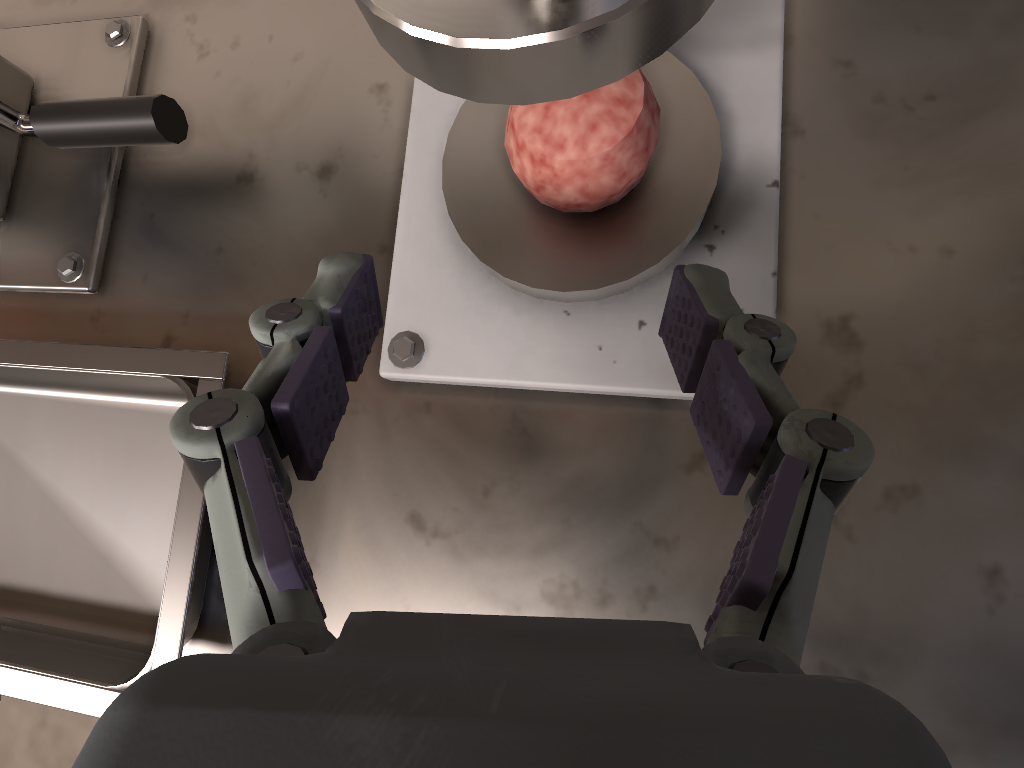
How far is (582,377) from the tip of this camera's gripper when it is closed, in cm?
10.2

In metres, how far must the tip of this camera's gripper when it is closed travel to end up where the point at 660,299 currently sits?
0.116

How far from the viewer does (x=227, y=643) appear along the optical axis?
0.266 metres

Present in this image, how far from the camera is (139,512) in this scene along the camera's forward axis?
283mm

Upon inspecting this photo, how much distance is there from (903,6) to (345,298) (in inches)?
11.68

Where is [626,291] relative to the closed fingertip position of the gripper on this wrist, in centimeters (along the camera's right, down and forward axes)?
(4.9, -2.4, 9.8)

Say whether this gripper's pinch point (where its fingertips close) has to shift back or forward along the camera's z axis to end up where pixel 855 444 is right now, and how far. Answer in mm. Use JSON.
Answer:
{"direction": "back", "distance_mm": 50}

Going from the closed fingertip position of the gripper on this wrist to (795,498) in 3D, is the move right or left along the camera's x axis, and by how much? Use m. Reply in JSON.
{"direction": "right", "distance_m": 0.041}

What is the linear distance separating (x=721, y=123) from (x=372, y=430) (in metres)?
0.221

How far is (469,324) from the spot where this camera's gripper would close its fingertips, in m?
0.113

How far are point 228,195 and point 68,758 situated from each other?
1.590 metres

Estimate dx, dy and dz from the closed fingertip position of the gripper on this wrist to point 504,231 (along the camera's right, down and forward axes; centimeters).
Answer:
(-0.6, -5.0, 9.6)

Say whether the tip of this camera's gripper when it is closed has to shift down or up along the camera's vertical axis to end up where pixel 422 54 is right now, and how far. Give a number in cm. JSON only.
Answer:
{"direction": "up", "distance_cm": 5.6}

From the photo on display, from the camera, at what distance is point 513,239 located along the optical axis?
234 mm

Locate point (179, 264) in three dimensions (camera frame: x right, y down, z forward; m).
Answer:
(-0.193, -0.069, 0.304)

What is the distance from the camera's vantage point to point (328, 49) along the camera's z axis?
305 mm

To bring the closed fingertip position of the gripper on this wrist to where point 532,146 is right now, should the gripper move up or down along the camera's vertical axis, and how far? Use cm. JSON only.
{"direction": "up", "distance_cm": 6.9}

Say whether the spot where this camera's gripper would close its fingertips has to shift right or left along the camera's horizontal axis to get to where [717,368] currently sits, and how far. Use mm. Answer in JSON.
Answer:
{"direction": "right", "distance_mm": 41}

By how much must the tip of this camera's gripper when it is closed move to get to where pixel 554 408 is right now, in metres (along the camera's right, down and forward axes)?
(0.018, 0.030, 0.111)

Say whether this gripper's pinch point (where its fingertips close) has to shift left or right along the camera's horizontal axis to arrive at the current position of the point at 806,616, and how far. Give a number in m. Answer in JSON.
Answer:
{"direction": "right", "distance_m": 0.039}
